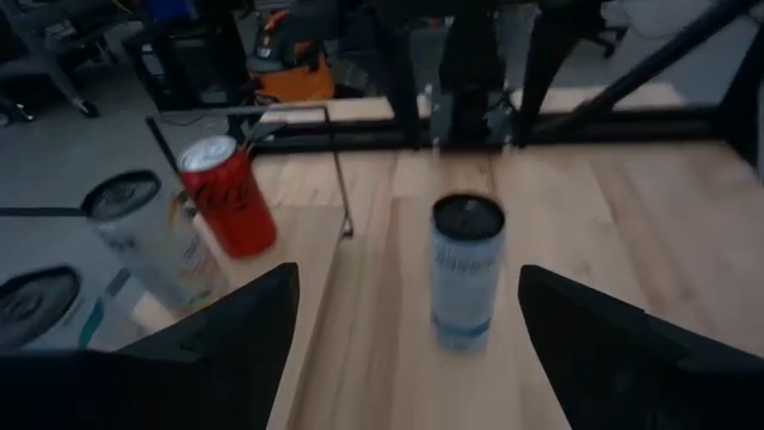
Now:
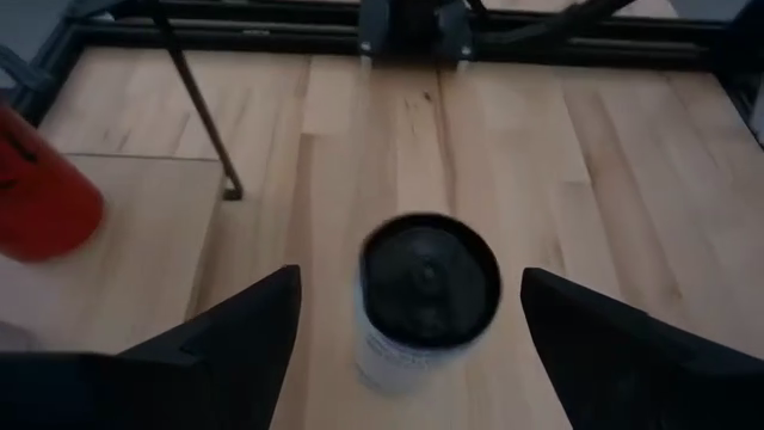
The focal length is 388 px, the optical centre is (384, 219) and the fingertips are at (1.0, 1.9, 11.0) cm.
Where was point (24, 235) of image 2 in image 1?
[242, 238]
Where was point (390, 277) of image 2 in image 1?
[449, 222]
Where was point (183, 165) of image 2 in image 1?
[321, 210]
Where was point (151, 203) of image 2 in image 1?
[302, 232]
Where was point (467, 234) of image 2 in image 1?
[490, 204]
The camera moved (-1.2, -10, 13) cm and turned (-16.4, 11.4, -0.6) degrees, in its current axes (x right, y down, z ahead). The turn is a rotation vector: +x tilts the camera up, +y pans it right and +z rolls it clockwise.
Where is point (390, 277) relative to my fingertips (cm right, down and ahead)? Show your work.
Same point in image 1: (449, 222)
Lens distortion: small
With the camera's turn undone = (449, 222) rotated by (16.4, -11.4, 0.6) degrees = (372, 109)
Shift in y = 109 - 277 = -168 px
Pixels from centre = 109 - 219 = -110 px
Depth = (focal length * move down - pixels from centre * move ahead) / shift = (388 * (-10) - (-110) * 13) / (-168) = (-3880 - (-1430)) / (-168) = -2450 / (-168) = 14.6 cm
Right of the camera = (x - centre x) * depth / focal length = (390 - 384) * 14.6 / 388 = 0.2 cm
Down from the camera = (y - centre y) * depth / focal length = (277 - 219) * 14.6 / 388 = 2.2 cm
Offset = (right, down, depth) - fingertips = (0.2, 2.2, 14.6) - (1.0, 1.9, 11.0) = (-0.8, 0.3, 3.6) cm
Would the fingertips close on that exact spot? no
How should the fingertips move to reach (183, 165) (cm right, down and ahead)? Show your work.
Same point in image 1: (321, 210)
Lens distortion: small
With the camera's turn undone = (321, 210) rotated by (16.4, -11.4, 0.6) degrees = (233, 90)
Shift in y = 90 - 165 = -75 px
Pixels from centre = 90 - 219 = -129 px
Depth = (focal length * move down - pixels from centre * move ahead) / shift = (388 * (-10) - (-129) * 13) / (-75) = (-3880 - (-1677)) / (-75) = -2203 / (-75) = 29.4 cm
Right of the camera = (x - centre x) * depth / focal length = (183 - 384) * 29.4 / 388 = -15.2 cm
Down from the camera = (y - centre y) * depth / focal length = (165 - 219) * 29.4 / 388 = -4.1 cm
Offset = (right, down, depth) - fingertips = (-15.2, -4.1, 29.4) - (1.0, 1.9, 11.0) = (-16.2, -6.0, 18.4) cm
Would the fingertips close on that exact spot? no
